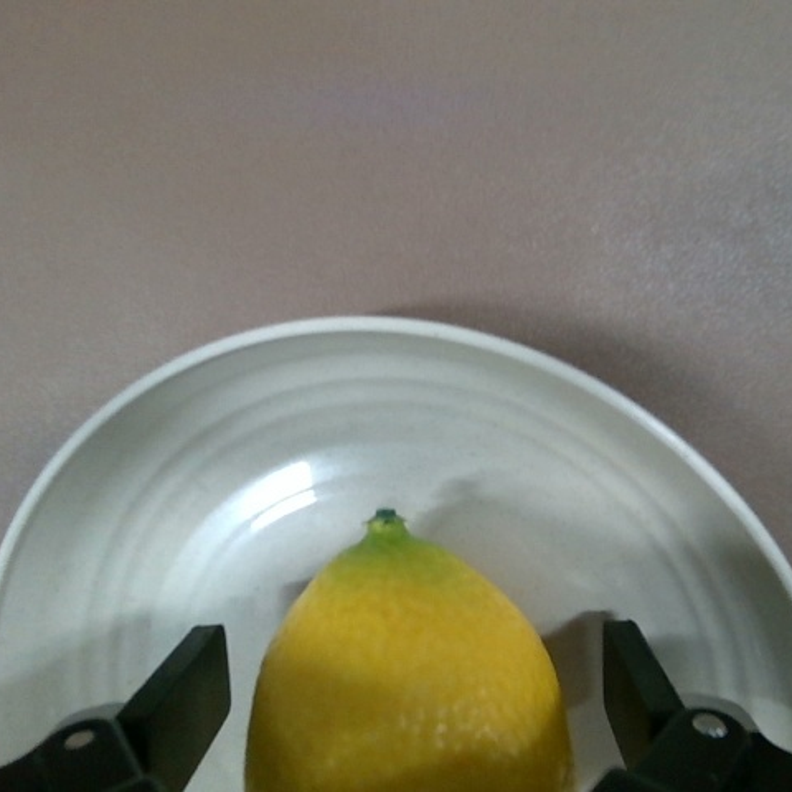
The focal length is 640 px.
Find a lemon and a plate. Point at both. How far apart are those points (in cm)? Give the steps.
Lemon: pixel (406, 677), depth ≈ 11.7 cm
Plate: pixel (193, 507), depth ≈ 15.8 cm
Offset in the image plane ≈ 6.1 cm
Depth offset = 15.8 - 11.7 = 4.1 cm
Distance = √(offset in the image plane² + depth offset²) = √(6.1² + 4.1²) = 7.3 cm
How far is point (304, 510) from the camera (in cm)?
15.9
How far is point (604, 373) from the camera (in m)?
0.150
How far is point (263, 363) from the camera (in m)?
0.141
